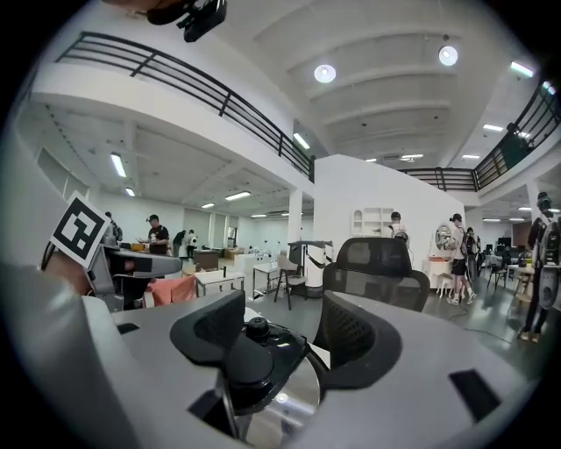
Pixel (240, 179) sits 346.7 cm from the camera.
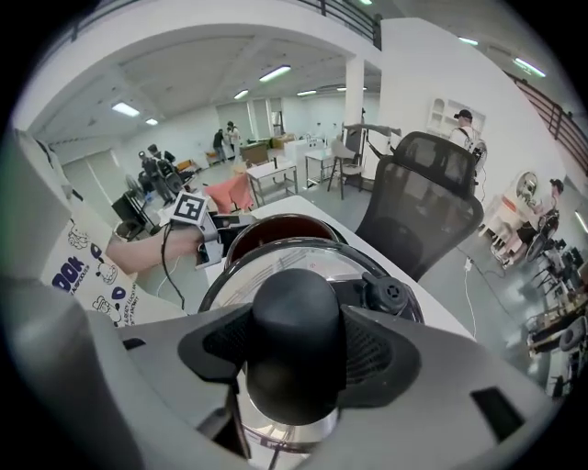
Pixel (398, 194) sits 56.4 cm from the camera.
